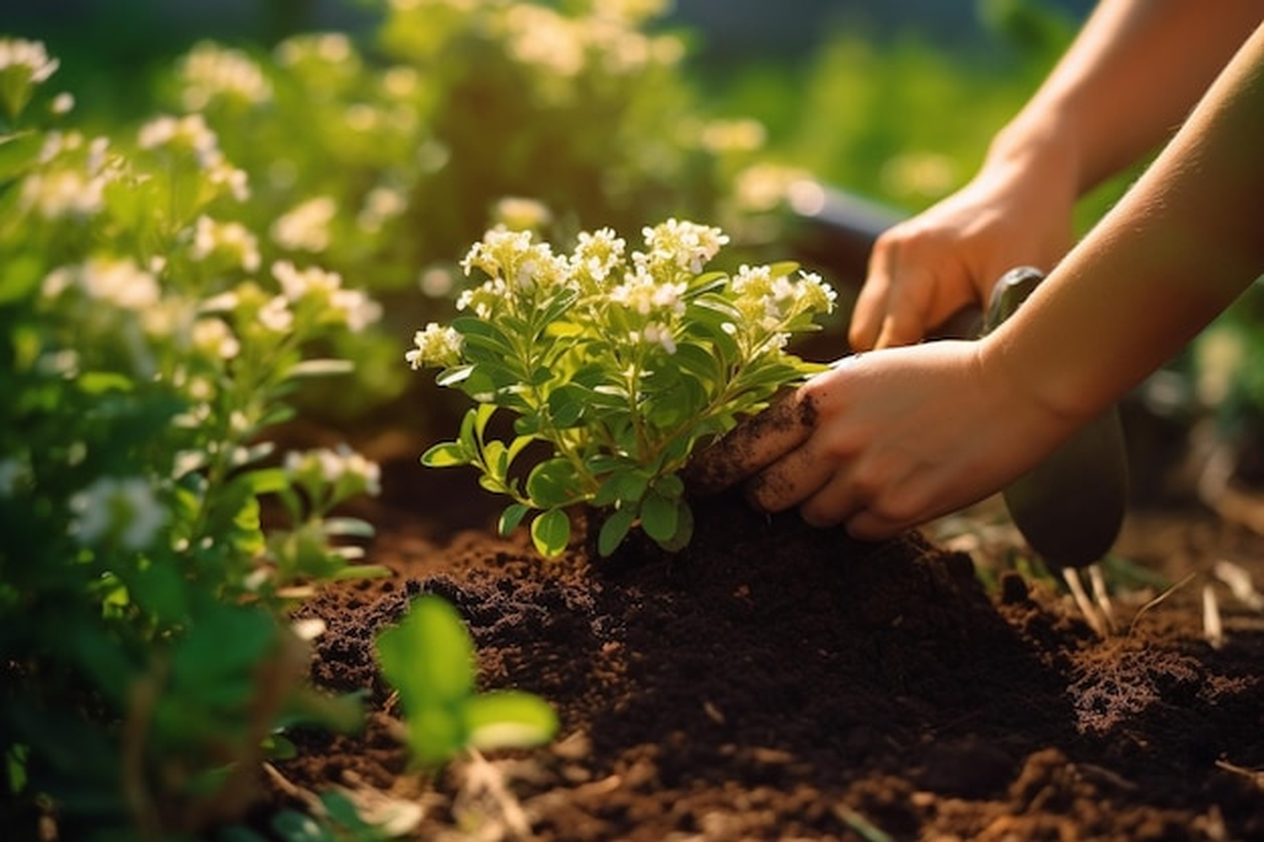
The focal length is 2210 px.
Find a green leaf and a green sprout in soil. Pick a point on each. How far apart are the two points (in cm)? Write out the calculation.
Green leaf: pixel (429, 657), depth ≈ 73.3 cm
Green sprout in soil: pixel (610, 370), depth ≈ 91.4 cm
Difference in the image plane ≈ 11.5 cm
Depth difference = 91.4 − 73.3 = 18.1 cm
Straight-line distance = √(difference in the image plane² + depth difference²) = √(11.5² + 18.1²) = 21.4 cm
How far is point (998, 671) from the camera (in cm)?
94.9
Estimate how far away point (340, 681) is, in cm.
88.9
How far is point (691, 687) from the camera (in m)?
0.864
